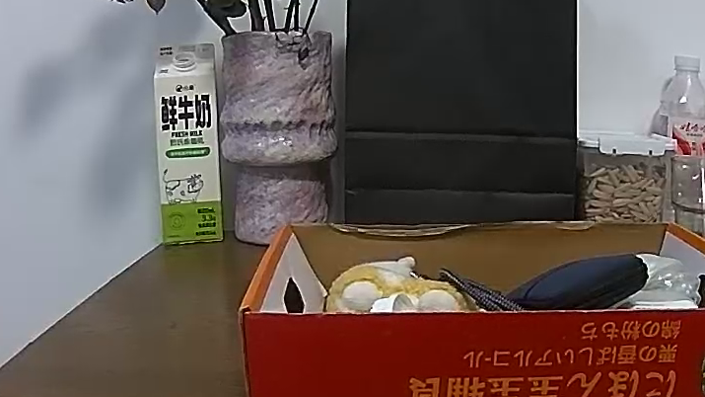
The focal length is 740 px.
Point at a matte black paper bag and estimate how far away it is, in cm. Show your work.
Pixel: (460, 89)
Opposite edges: (346, 52), (576, 52)
Size in the image = 576 - 346 = 230 px
Actual size ≈ 25.0 cm
Distance from the camera = focal length · actual size / size in the image = 740 · 25.0 / 230 = 80.4 cm
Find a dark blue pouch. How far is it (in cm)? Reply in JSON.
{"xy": [578, 279], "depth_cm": 45.2}
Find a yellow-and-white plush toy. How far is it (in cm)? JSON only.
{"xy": [390, 286], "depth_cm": 49.3}
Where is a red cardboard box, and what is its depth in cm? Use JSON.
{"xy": [518, 364], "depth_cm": 39.3}
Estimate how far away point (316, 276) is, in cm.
61.1
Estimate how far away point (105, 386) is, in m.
0.468
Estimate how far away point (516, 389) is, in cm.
39.8
